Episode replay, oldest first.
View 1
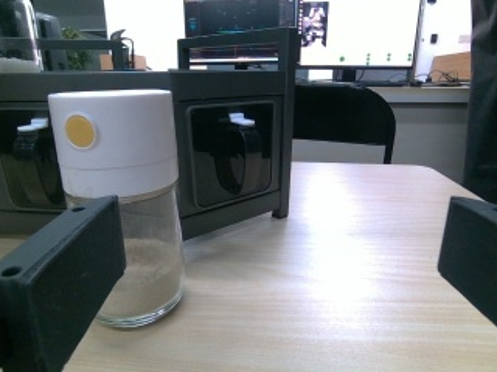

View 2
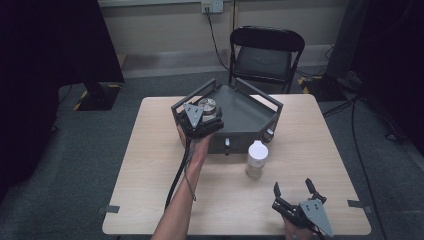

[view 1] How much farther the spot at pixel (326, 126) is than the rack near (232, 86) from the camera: 78.0 cm.
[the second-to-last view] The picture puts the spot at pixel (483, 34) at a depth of 120.7 cm.
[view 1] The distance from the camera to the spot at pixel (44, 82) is 22.7 cm.
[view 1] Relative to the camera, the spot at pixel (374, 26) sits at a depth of 171.2 cm.
